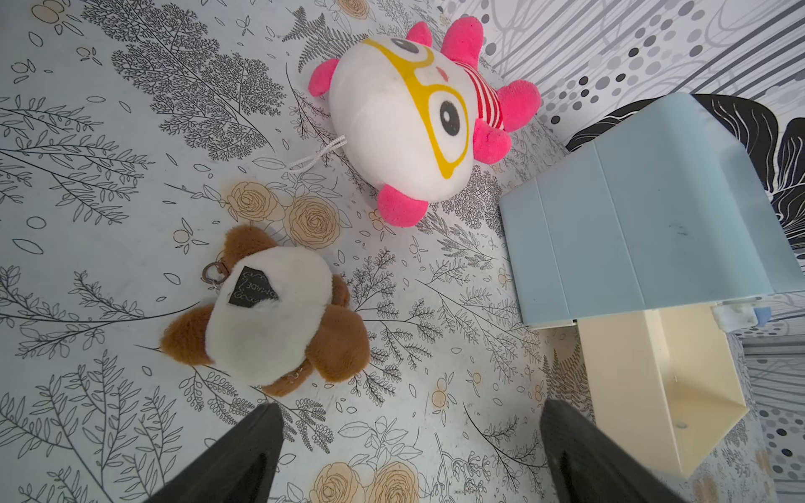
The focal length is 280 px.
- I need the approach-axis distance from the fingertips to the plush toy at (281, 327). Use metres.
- 0.051 m
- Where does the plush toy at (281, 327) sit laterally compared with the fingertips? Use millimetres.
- Left by 64 mm
